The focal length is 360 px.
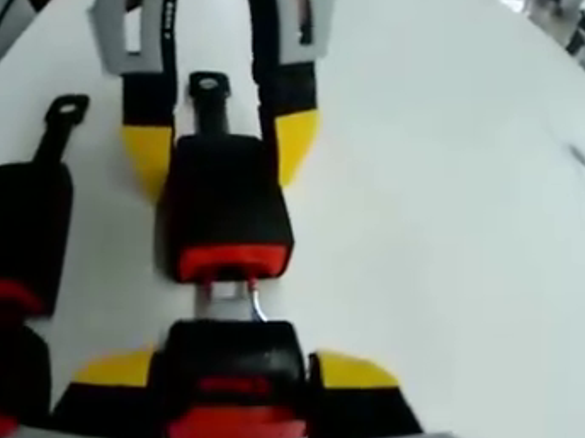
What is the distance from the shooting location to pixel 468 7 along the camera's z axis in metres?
0.635

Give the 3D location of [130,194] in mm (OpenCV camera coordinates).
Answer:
(-84, -12, 174)

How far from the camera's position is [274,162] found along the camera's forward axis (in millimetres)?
164

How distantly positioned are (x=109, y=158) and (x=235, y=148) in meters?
0.078

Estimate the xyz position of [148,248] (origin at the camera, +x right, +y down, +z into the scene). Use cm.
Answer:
(-6.7, 1.5, 15.9)

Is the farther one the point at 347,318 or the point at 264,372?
the point at 347,318

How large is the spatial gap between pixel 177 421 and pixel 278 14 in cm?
15.1

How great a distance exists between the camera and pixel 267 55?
139 mm

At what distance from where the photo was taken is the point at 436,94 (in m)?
0.312

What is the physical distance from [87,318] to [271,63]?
135 mm

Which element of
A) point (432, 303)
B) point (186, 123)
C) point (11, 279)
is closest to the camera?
point (11, 279)

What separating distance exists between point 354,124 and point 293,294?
14.0 cm

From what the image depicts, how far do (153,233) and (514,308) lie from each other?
213 millimetres

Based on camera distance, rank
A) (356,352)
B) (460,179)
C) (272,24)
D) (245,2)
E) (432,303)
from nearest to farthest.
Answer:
1. (272,24)
2. (356,352)
3. (432,303)
4. (460,179)
5. (245,2)

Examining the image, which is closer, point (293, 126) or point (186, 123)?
point (293, 126)

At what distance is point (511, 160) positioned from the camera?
280 mm

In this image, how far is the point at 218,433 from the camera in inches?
3.93

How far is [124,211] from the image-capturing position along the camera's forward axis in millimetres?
167

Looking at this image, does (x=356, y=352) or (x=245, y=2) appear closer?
(x=356, y=352)

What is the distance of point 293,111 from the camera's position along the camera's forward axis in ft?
0.502

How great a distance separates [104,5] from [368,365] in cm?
14.8

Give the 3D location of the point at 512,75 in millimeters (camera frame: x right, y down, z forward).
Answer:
(335, -197, 426)

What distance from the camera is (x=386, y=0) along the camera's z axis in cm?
47.5
